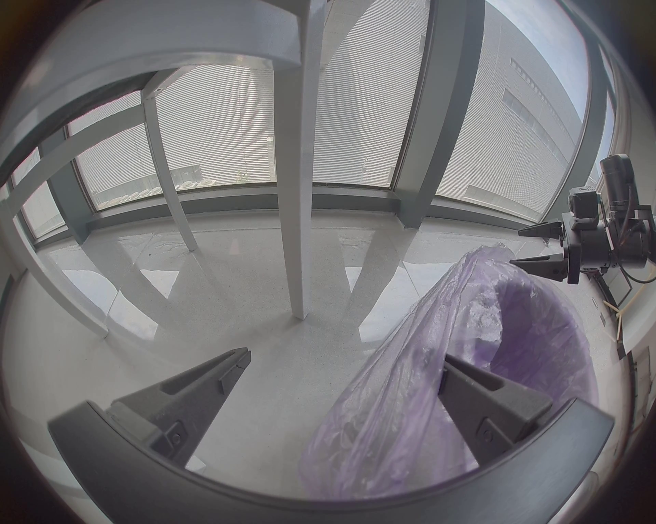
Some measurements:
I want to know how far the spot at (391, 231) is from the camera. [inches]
21in
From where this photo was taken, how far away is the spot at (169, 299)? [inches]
12in
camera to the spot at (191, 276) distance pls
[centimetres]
35cm
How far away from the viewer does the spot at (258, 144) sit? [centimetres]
45cm
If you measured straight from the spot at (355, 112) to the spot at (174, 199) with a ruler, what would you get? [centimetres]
53cm
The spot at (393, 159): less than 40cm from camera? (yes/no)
No
